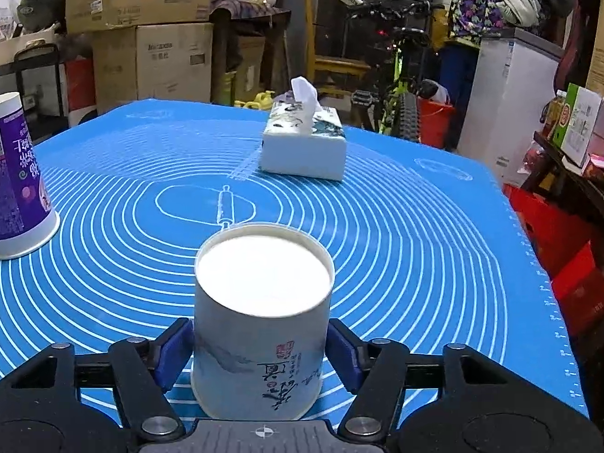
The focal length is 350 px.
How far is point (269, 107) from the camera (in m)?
1.580
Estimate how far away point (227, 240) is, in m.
0.121
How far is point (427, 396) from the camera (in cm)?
15.1
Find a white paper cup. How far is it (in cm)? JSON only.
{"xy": [261, 328], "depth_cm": 9.6}
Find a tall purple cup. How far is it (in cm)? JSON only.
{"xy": [7, 181], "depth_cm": 19.5}
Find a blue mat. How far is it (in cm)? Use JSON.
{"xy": [404, 245], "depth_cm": 26.6}
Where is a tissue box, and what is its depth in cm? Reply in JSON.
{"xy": [304, 139], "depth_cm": 32.9}
